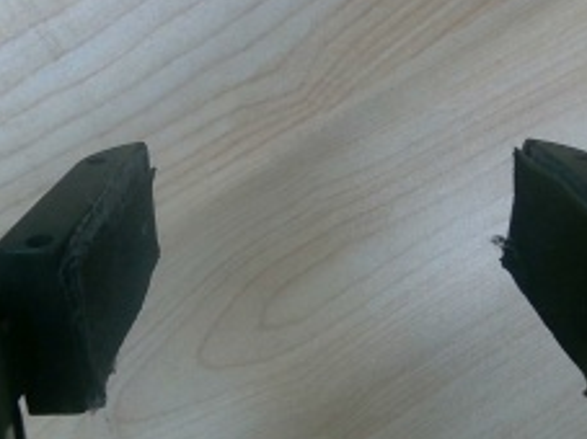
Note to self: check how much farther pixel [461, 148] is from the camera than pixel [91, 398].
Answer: 91 mm
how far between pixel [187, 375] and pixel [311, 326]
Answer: 40 mm
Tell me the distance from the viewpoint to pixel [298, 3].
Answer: 168 mm
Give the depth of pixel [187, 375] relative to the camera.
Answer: 170 mm
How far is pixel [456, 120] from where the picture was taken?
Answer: 171 mm
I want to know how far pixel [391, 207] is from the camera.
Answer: 171 mm
